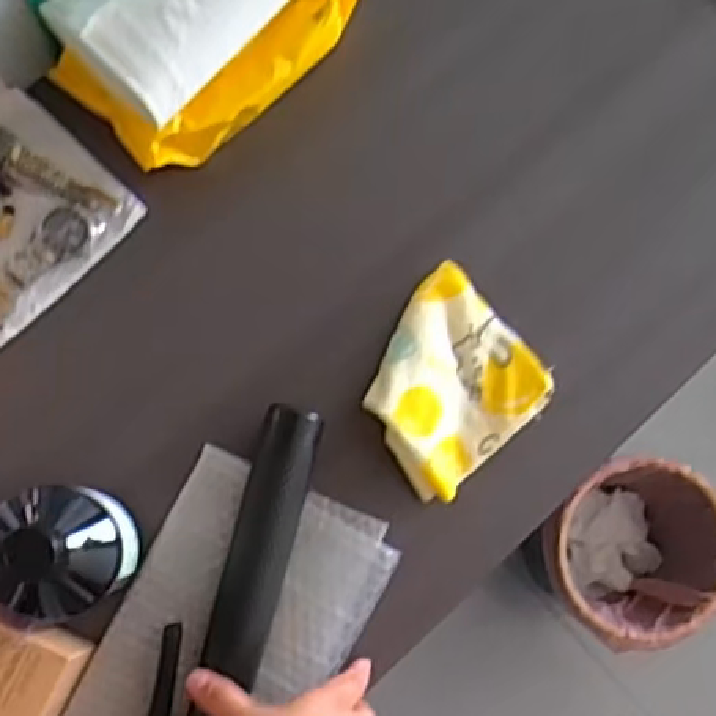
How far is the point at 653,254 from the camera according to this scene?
2.304ft

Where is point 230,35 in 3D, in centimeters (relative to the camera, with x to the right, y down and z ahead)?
(-8.0, -20.1, 61.7)

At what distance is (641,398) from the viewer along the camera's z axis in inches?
26.68

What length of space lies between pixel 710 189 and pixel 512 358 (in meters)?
0.199

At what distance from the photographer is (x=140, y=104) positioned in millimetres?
597

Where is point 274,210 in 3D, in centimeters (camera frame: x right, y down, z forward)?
(-6.1, -10.6, 69.9)

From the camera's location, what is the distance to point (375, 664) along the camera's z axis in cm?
61.1

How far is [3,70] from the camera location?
2.123 feet

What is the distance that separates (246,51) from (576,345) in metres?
0.306

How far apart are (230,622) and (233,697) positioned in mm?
69

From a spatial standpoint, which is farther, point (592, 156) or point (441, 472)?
point (592, 156)

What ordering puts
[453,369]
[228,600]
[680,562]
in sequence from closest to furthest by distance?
1. [228,600]
2. [453,369]
3. [680,562]

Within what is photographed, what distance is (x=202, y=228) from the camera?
682 millimetres

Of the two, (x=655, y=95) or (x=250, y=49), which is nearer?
(x=250, y=49)

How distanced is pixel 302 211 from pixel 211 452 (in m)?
0.197

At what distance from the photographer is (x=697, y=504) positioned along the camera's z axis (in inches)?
46.75

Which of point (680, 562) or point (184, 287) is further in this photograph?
point (680, 562)

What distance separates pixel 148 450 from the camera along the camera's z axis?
2.122 ft

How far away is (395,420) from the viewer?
2.016ft

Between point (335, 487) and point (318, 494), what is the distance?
2.3 cm

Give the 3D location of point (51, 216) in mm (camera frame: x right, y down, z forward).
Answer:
(-207, -93, 648)

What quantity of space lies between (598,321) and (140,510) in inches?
14.29

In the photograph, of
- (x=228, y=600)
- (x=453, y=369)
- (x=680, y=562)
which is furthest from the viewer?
(x=680, y=562)
